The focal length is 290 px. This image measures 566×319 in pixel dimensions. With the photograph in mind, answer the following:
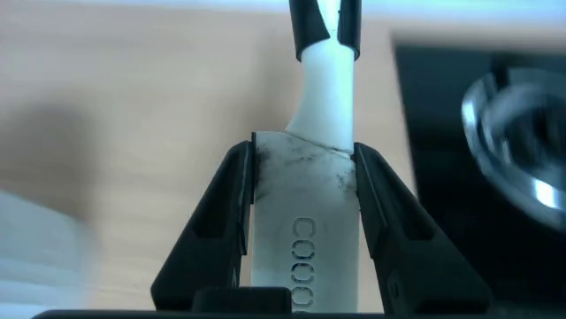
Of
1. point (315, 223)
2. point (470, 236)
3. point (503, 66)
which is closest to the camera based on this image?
point (315, 223)

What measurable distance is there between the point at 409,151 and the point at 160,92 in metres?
0.37

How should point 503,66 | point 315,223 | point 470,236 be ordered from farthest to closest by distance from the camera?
1. point 503,66
2. point 470,236
3. point 315,223

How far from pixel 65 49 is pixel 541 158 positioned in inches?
29.20

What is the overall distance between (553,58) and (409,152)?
0.995 ft

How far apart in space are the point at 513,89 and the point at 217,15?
48.3 centimetres

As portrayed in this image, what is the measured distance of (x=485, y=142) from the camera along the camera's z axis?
376 millimetres

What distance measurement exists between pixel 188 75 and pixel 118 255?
27.8 centimetres

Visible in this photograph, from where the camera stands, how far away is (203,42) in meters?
0.49

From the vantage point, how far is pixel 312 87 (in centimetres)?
12.4

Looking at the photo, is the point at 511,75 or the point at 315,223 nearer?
the point at 315,223

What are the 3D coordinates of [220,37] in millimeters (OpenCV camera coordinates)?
(-105, -205, 496)

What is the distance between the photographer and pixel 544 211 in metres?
0.33

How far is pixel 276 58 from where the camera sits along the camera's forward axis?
469mm

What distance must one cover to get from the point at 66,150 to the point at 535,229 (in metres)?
0.59

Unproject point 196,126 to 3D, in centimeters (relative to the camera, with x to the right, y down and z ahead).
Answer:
(-11.9, -4.3, 40.5)

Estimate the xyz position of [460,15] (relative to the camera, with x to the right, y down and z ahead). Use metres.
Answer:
(0.308, -0.244, 0.494)

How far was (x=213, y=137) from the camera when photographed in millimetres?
395

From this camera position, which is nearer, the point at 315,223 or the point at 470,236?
the point at 315,223

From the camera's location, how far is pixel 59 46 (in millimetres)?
508

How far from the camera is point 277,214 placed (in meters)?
0.12

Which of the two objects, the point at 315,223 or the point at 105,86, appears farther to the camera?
the point at 105,86

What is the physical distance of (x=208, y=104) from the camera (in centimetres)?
42.7
